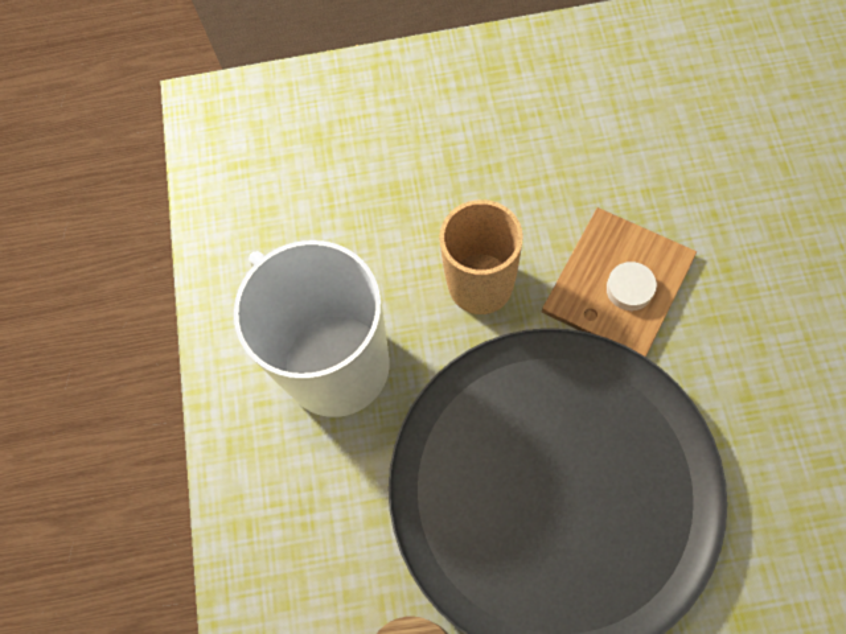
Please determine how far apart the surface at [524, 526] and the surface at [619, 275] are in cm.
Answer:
Approximately 20.3 centimetres
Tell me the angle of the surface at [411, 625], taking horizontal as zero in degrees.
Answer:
Approximately 0 deg
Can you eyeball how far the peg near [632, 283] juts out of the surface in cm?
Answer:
Approximately 1.2 centimetres
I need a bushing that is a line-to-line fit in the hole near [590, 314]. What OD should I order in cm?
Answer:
Approximately 1.1 centimetres
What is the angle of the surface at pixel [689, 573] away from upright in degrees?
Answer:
Approximately 65 deg
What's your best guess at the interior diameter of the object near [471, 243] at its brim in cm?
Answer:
Approximately 5.2 centimetres
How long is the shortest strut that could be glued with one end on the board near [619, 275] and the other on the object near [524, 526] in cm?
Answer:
Approximately 0.6 centimetres
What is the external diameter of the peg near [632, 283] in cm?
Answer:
Approximately 3.6 centimetres
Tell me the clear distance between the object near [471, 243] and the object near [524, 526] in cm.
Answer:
Approximately 2.5 centimetres
